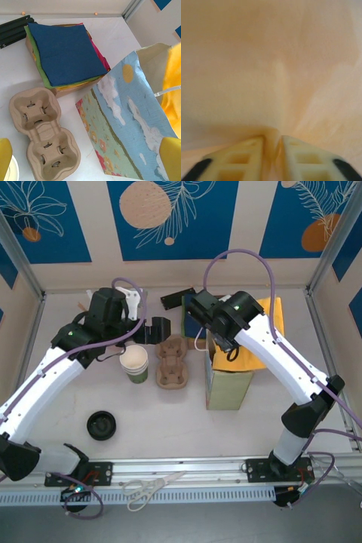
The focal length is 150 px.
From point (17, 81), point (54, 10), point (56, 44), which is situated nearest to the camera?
point (17, 81)

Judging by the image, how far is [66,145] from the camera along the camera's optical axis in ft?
1.13

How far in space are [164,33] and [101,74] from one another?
434 mm

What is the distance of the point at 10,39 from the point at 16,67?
0.09 m

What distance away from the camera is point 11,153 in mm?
93

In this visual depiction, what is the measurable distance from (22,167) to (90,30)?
1.759 feet

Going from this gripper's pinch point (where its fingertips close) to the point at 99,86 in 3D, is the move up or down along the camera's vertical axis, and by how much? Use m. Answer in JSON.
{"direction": "up", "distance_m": 0.043}

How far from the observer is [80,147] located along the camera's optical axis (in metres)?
0.40

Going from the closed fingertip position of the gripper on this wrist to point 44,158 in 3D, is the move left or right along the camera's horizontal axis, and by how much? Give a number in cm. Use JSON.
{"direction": "left", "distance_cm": 10.4}

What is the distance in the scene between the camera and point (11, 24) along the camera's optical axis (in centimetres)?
43.8

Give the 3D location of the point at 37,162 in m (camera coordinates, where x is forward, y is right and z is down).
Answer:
(0.294, -0.108, 0.145)

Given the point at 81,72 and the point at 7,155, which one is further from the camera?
the point at 81,72

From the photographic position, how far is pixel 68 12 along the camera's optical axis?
24.31 inches

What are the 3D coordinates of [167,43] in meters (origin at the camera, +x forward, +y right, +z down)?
(0.692, 0.352, -0.215)

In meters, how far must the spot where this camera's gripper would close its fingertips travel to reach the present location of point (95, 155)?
0.35

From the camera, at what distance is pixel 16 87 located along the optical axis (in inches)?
15.34

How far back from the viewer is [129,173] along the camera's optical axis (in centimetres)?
30.2

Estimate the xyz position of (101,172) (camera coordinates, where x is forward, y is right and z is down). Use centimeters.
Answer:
(40.0, 3.1, 22.1)

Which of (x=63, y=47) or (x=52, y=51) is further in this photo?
(x=63, y=47)

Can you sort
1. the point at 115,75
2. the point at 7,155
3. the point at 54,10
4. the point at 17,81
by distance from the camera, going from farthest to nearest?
1. the point at 54,10
2. the point at 17,81
3. the point at 115,75
4. the point at 7,155

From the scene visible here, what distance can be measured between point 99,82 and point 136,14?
626mm

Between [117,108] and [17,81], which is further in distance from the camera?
[17,81]

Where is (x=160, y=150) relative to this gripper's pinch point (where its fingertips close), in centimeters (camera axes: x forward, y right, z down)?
(0.2, 4.8, 0.4)

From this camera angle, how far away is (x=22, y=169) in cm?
32.4

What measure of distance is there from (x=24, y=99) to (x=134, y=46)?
558mm

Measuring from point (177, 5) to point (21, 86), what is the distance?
0.69 m

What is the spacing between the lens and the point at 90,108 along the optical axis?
37.5cm
